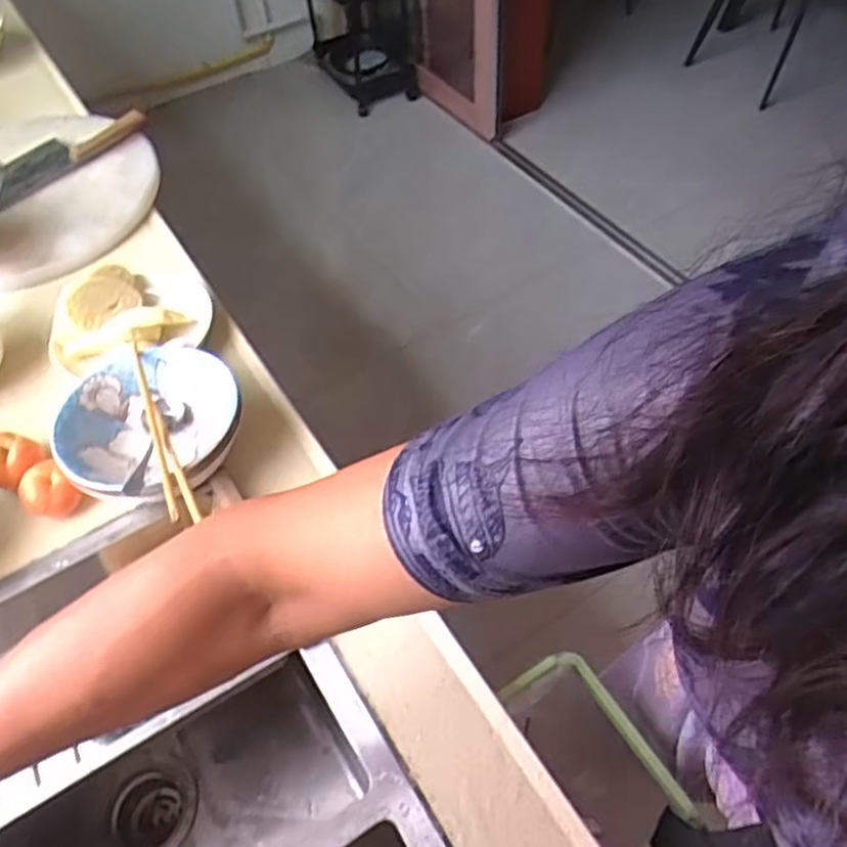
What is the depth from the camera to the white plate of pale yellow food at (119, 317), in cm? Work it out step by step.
Opposite edges: (48, 349), (213, 305)
True span across the view ≈ 19.3 cm
Apparent span = √((213 - 48)² + (349 - 305)²) = 171 px
Focal length ≈ 730 px
Depth = focal length × true span / apparent span = 730 × 19.3 / 171 = 82.4 cm
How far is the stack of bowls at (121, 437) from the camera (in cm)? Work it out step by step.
Opposite edges: (53, 424), (239, 424)
True span across the view ≈ 18.2 cm
Apparent span = 239 - 53 = 186 px
Depth = focal length × true span / apparent span = 730 × 18.2 / 186 = 71.4 cm
